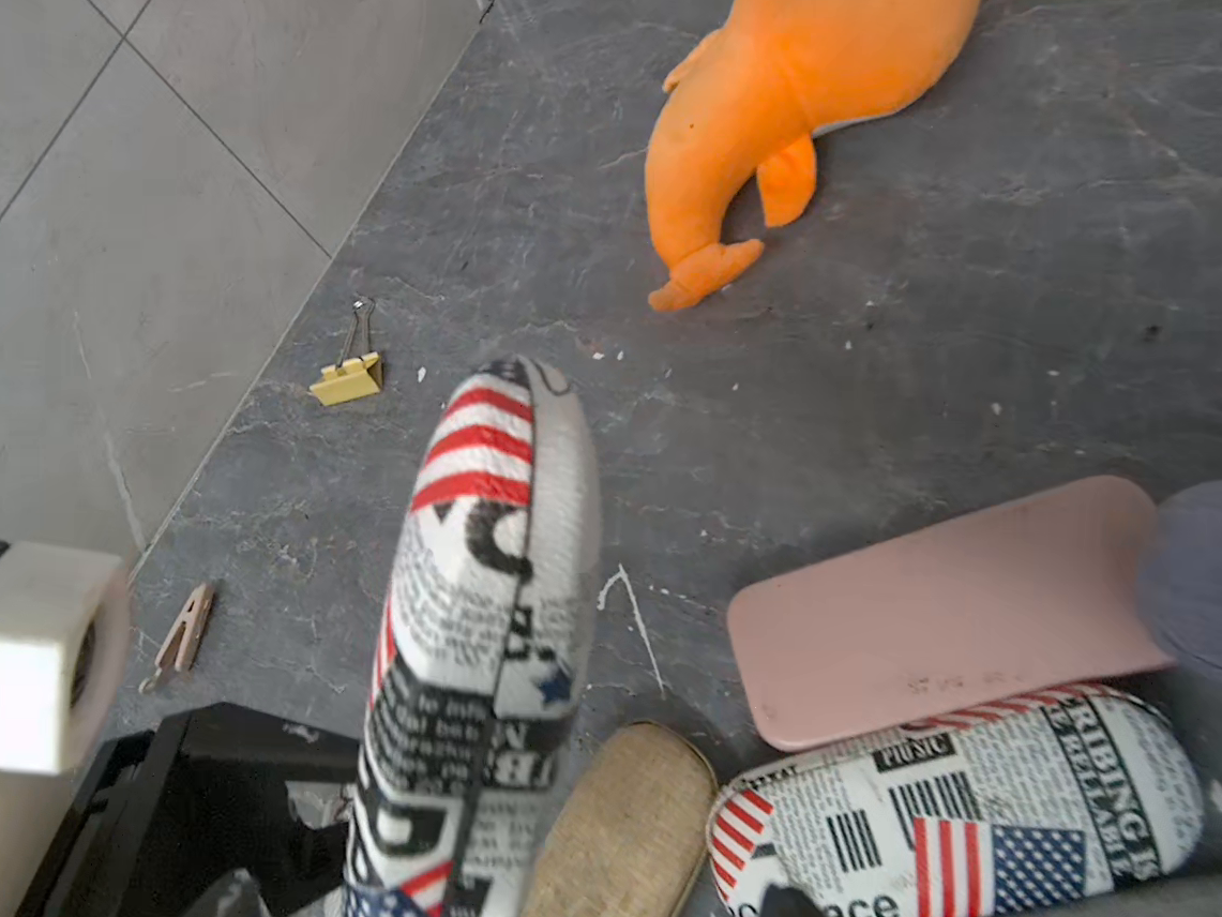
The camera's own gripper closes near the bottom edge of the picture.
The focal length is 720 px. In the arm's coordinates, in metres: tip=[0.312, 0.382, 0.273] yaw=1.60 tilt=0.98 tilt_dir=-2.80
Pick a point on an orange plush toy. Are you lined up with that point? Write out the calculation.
Orange plush toy: pixel (843, 33)
Spot straight below the gripper: (772, 890)
Gap right in the image ≈ 0.095 m
Gap up in the image ≈ 0.353 m
Image right, in the arm's axes = (cos(yaw), sin(yaw)) = (cos(1.60), sin(1.60)) = (-0.029, 1.000)
Image up, in the arm's axes = (-sin(yaw), cos(yaw)) = (-1.000, -0.029)
Move = gap right × image right + gap up × image up = 0.095 × (-0.029, 1.000) + 0.353 × (-1.000, -0.029) = (-0.356, 0.085) m
New position = tip + move = (0.312, 0.382) + (-0.356, 0.085) = (-0.044, 0.467) m
Distance to move = √((-0.356)² + 0.085²) = 0.366 m
Lined up (within 0.02 m)? 0.366 ≥ 0.02, so no
